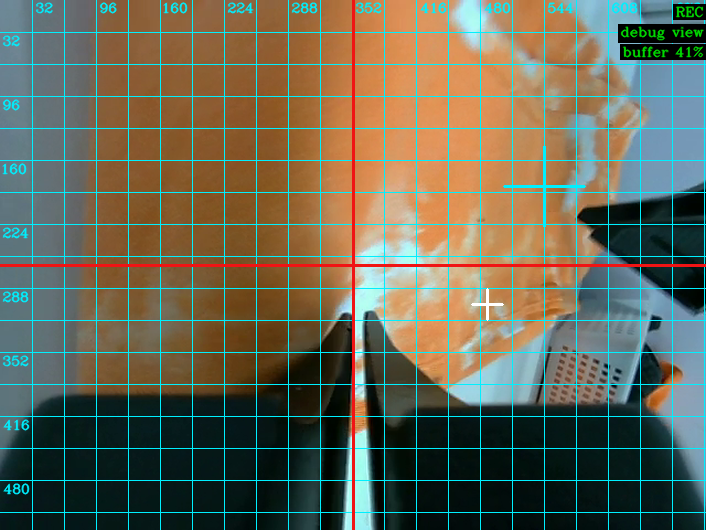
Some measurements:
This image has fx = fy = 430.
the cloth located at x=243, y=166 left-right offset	3.1 cm left.
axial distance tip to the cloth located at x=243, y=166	1.9 cm.
